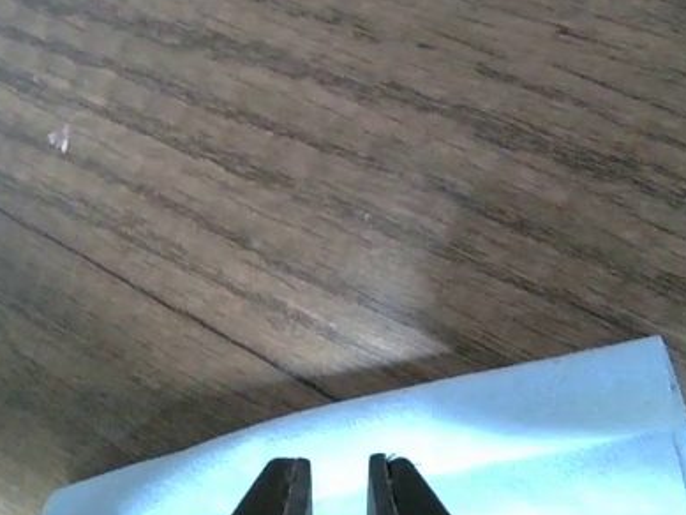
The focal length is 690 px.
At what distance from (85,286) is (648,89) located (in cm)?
11.7

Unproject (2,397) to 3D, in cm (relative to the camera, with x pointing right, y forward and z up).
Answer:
(-8.3, 16.5, -3.4)

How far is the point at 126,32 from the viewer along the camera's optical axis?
5.23 inches

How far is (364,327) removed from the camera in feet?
0.426

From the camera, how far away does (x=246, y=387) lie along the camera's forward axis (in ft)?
0.464

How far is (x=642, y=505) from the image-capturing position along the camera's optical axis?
11.4 centimetres

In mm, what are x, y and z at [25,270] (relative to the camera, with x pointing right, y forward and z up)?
(-72, 154, -3)

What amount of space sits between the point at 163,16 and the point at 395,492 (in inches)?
3.81

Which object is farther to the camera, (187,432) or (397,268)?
(187,432)

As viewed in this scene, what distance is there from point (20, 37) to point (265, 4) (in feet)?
0.186

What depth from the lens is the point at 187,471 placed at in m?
0.139

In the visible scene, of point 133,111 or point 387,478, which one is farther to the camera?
point 133,111

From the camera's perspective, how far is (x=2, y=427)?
0.548 ft

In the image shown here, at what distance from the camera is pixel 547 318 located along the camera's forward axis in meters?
0.118

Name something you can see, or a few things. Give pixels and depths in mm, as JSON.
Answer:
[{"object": "cloth", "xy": [542, 443], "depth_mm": 119}]

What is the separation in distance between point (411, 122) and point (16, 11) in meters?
0.087

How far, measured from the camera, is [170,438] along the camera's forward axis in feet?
0.494

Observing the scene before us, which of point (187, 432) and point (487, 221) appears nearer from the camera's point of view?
point (487, 221)
